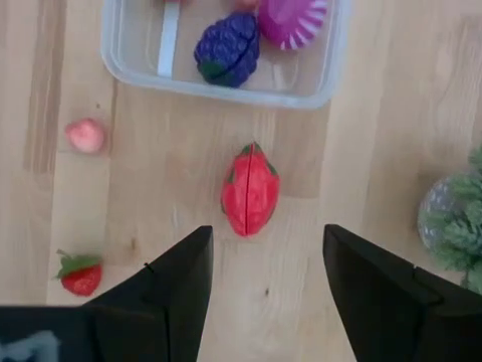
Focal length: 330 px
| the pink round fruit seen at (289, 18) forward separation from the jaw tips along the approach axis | 7 in. |
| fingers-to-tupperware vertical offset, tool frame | Up 3 in. |
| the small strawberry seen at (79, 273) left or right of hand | Left. |
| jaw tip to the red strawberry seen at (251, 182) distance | 6 in. |
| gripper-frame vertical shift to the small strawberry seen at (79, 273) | Down 4 in. |
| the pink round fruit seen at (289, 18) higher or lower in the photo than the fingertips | Higher. |
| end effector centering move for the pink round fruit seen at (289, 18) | Right 1 in, up 3 in. |
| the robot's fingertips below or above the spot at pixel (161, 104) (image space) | Below. |
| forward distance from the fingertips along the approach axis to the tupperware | 8 in. |
